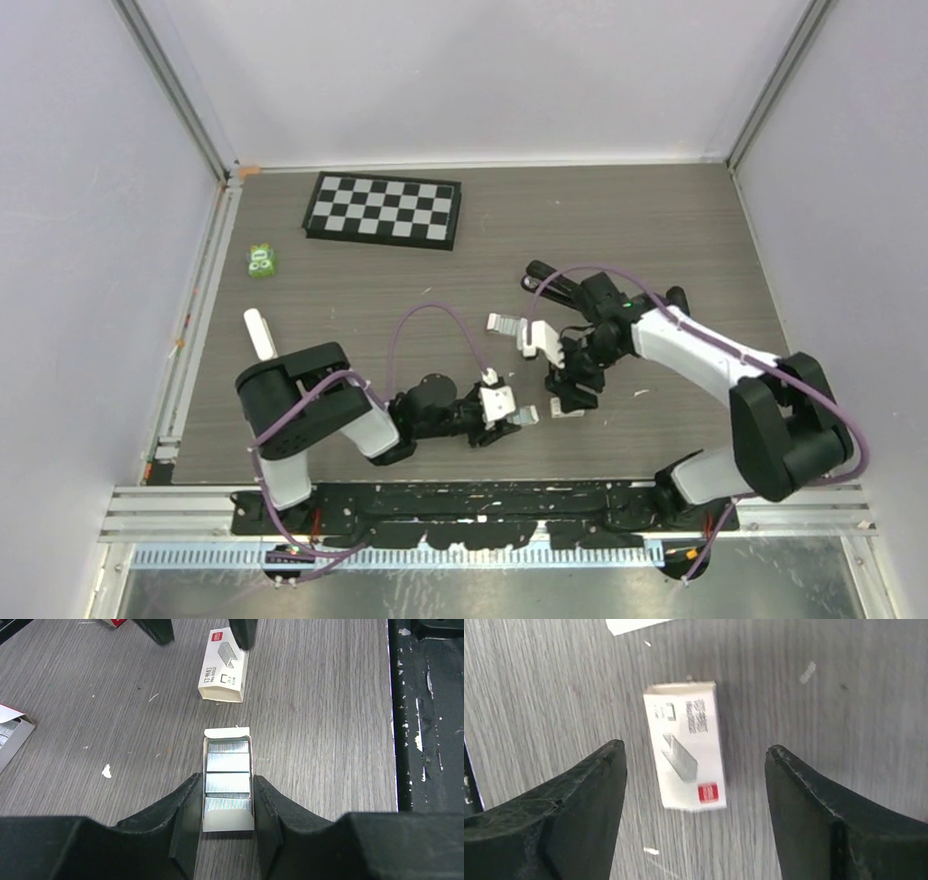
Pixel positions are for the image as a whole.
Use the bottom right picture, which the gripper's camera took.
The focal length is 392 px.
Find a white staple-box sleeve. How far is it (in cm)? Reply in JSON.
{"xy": [685, 746], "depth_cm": 16.5}
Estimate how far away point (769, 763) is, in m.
0.139
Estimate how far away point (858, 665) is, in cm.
16.1
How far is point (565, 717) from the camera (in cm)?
19.1
